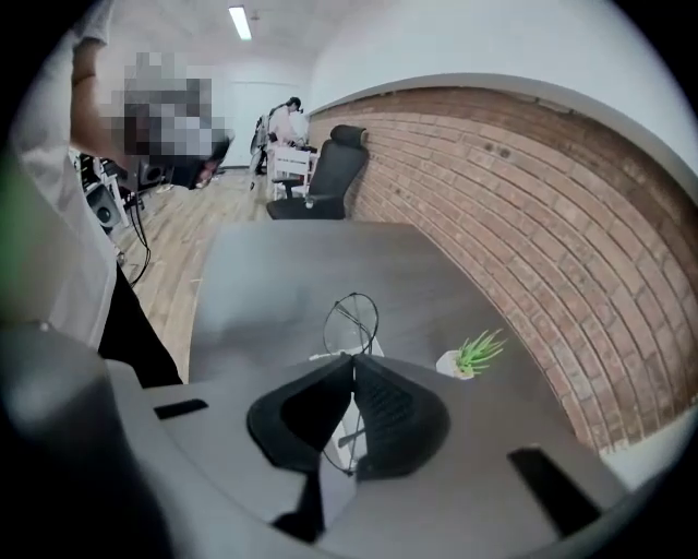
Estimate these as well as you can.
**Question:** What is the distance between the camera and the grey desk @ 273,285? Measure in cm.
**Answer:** 32.4 cm from the camera.

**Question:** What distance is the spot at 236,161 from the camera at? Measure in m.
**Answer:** It's roughly 2.937 m from the lens.

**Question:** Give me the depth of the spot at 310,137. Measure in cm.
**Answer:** About 299.0 cm from the camera.

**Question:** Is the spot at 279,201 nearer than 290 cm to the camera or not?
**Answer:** yes

